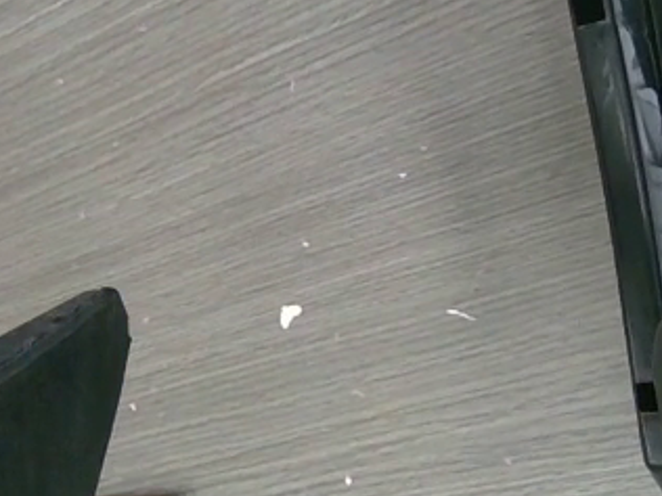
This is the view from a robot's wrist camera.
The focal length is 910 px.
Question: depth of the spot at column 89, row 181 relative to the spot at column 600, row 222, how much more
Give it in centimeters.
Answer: 8.5 cm.

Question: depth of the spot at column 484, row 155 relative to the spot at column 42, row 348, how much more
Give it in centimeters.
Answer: 16.8 cm.

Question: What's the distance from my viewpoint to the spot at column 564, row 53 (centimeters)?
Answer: 27.4 cm.

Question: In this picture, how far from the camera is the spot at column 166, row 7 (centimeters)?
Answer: 33.5 cm.

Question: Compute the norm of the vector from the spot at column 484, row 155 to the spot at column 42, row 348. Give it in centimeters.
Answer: 19.4 cm.

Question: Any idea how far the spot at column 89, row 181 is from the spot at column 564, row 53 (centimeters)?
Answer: 19.1 cm.

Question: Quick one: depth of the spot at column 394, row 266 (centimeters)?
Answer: 30.9 cm.

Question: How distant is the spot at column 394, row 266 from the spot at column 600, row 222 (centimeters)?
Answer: 7.1 cm.

